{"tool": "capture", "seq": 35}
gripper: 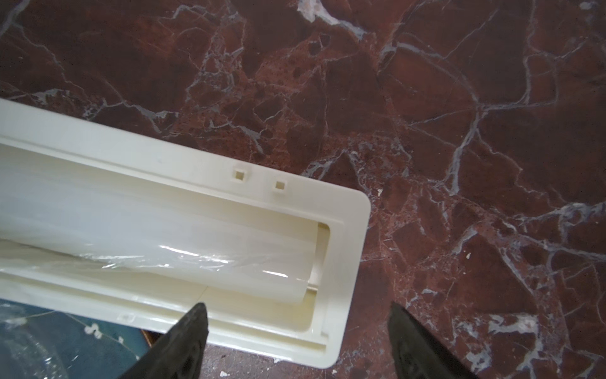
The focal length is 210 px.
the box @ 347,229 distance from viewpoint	4.5 in
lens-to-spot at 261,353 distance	4.4 in
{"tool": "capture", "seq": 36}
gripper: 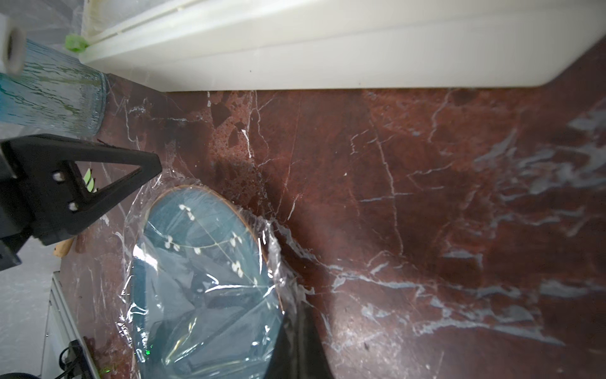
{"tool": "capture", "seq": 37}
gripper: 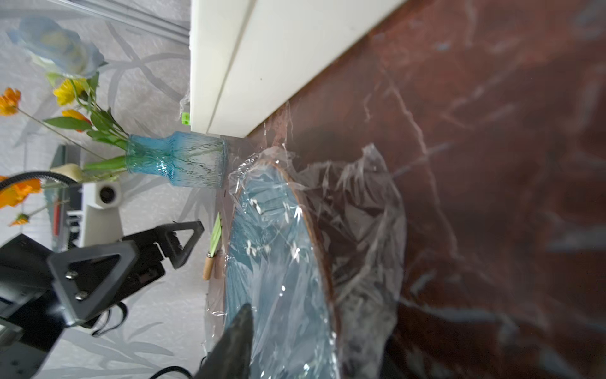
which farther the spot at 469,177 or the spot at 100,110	The spot at 100,110
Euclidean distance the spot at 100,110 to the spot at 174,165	6.4 in
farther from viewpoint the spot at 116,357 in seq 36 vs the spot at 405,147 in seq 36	The spot at 116,357 in seq 36
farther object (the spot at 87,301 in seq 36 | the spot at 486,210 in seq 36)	The spot at 87,301 in seq 36
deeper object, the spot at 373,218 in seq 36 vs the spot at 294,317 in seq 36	The spot at 373,218 in seq 36
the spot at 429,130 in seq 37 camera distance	3.0 in
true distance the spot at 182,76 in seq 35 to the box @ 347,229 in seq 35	7.1 in
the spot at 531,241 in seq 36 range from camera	3.7 in
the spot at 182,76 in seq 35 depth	7.2 in
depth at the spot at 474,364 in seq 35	8.0 in
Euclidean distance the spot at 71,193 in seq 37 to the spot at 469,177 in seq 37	14.9 in
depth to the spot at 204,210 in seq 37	26.8 in
